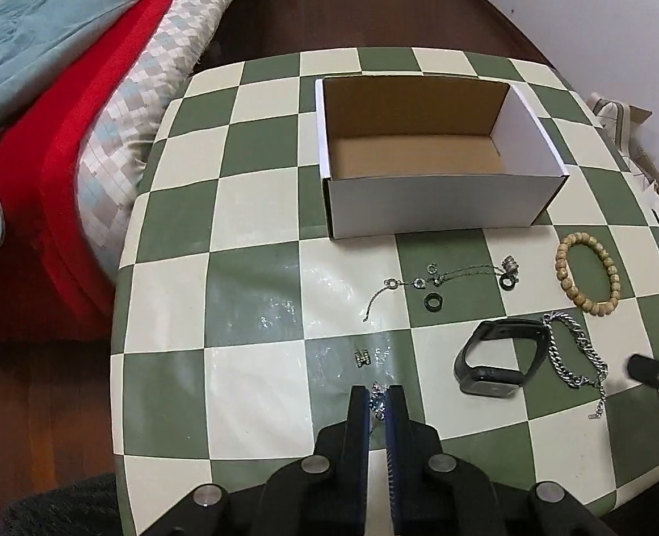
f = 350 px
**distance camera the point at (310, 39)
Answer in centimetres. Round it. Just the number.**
127

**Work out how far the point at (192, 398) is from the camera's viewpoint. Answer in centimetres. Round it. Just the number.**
23

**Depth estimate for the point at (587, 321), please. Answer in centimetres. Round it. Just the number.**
23

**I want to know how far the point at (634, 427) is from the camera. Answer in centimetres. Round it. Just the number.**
18

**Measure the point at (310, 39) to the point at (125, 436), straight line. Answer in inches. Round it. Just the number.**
60

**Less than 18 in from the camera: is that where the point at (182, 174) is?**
yes

